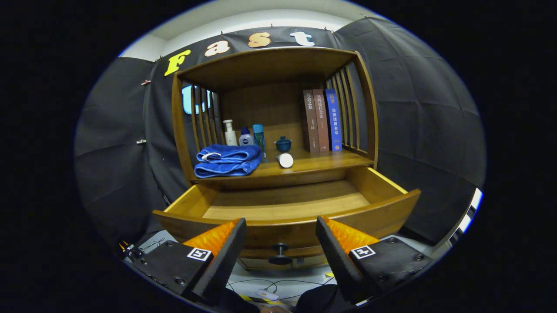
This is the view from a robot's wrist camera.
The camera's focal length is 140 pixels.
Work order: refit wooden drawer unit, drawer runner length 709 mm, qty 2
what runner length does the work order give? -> 709 mm
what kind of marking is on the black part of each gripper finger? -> A black-and-white square marker
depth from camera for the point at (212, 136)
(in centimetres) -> About 53.4 centimetres.
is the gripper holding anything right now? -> No, the jaws are open with nothing held between them.
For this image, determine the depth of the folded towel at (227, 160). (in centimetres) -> About 36.3 centimetres.
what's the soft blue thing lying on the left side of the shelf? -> It looks like a folded blue towel.
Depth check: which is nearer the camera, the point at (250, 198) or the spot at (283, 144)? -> The point at (250, 198).
